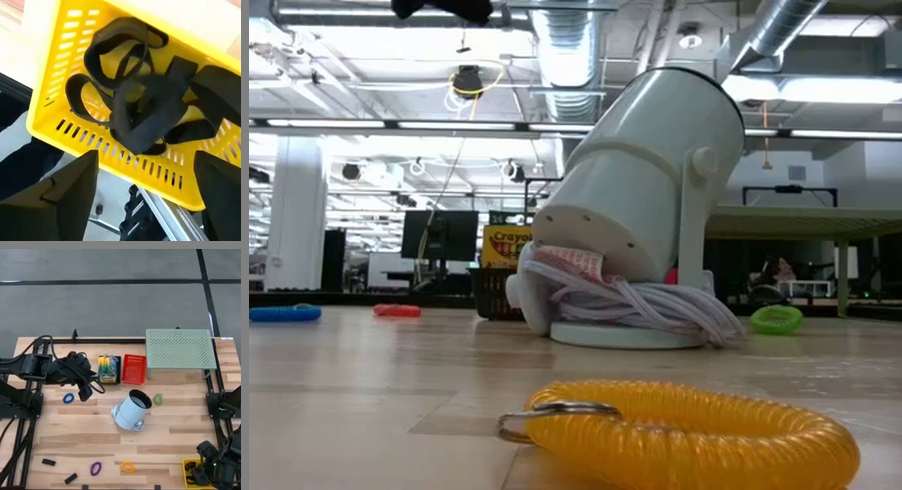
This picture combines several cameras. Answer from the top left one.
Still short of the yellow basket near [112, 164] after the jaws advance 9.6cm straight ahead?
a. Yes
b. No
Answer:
b. No
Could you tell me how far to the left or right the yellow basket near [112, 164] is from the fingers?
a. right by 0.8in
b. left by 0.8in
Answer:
b. left by 0.8in
